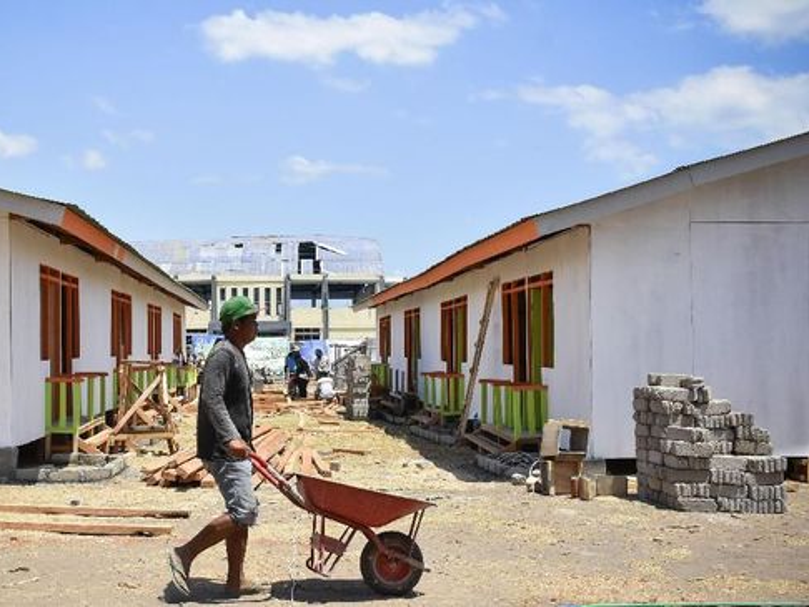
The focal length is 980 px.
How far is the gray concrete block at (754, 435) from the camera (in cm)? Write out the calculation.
Edge pixels: (734, 432), (770, 435)
Physical span ≈ 33.1 cm
Apparent span = sqrt((770 - 734)^2 + (435 - 432)^2) = 36 px
Distance = focal length * physical span / apparent span = 980 * 33.1 / 36 = 901.1 cm
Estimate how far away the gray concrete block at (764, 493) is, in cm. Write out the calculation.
Edge pixels: (747, 493), (785, 491)
Physical span ≈ 35.2 cm
Apparent span = sqrt((785 - 747)^2 + (493 - 491)^2) = 38 px
Distance = focal length * physical span / apparent span = 980 * 35.2 / 38 = 907.8 cm
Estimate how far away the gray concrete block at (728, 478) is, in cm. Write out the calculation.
Edge pixels: (710, 476), (746, 478)
Physical span ≈ 33.3 cm
Apparent span = sqrt((746 - 710)^2 + (478 - 476)^2) = 36 px
Distance = focal length * physical span / apparent span = 980 * 33.3 / 36 = 906.5 cm
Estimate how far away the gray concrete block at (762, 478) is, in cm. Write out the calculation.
Edge pixels: (745, 479), (784, 478)
Physical span ≈ 35.6 cm
Apparent span = sqrt((784 - 745)^2 + (479 - 478)^2) = 39 px
Distance = focal length * physical span / apparent span = 980 * 35.6 / 39 = 894.6 cm
